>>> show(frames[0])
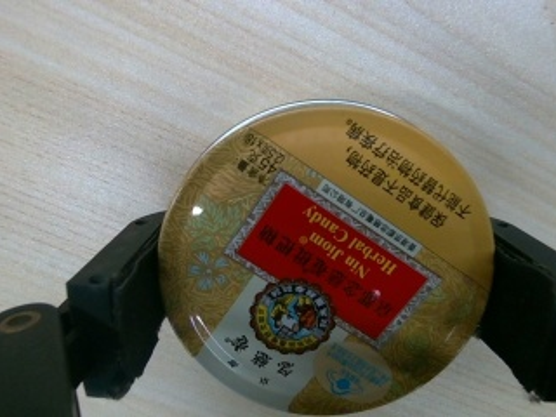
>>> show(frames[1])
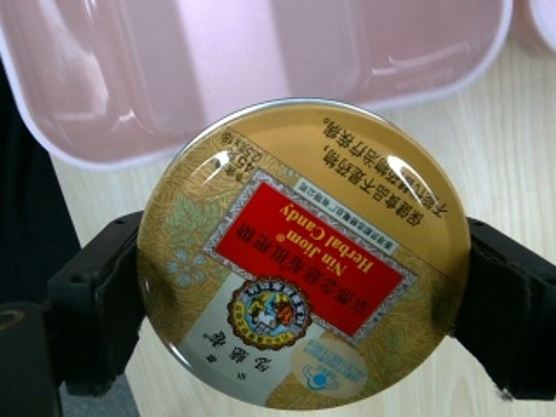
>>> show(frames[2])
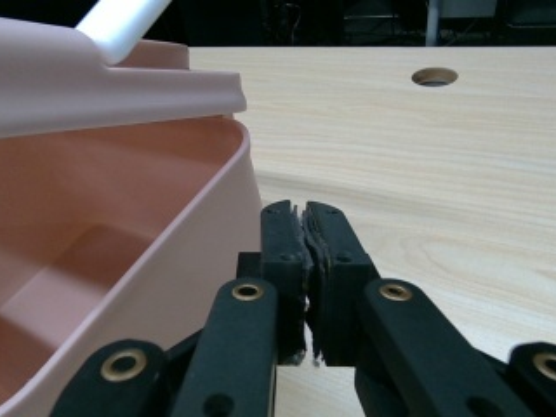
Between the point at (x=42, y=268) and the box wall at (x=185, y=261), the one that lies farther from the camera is the point at (x=42, y=268).
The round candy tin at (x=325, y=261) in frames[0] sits 7 cm from the camera.
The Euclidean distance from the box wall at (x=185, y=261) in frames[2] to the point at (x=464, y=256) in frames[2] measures 20 cm.
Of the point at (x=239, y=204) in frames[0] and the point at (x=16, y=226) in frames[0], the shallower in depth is the point at (x=239, y=204) in frames[0].
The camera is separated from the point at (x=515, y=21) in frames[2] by 101 cm.
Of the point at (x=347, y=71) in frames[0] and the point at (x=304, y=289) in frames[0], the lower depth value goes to the point at (x=304, y=289) in frames[0].
